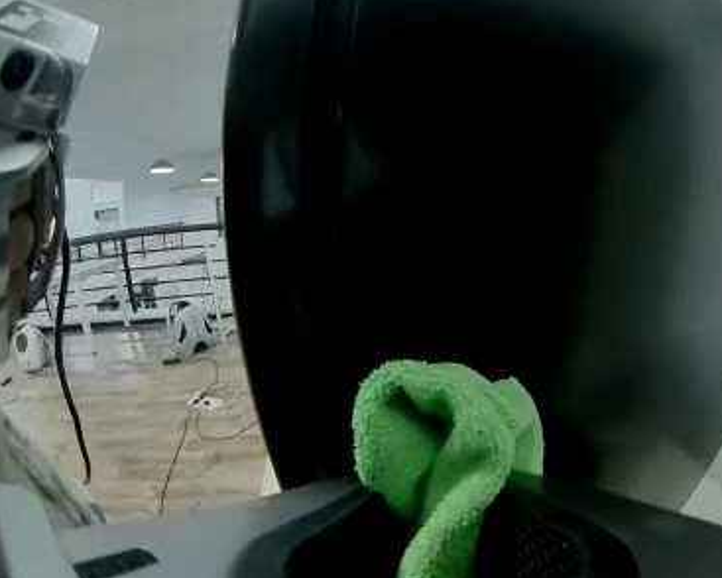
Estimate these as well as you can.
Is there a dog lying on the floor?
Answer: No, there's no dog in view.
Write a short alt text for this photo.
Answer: A fuzzy cloth is held in a gripper in front of a large, dark, glossy surface.
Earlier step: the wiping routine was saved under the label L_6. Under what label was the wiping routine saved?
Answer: The wiping routine was saved under the label L_6.
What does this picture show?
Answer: A gripper holds a bright green cloth up against a shiny black surface, with a room with a wooden floor, a railing and some cables visible on the left.
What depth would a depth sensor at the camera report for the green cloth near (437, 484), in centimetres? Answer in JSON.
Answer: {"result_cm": 7.5}
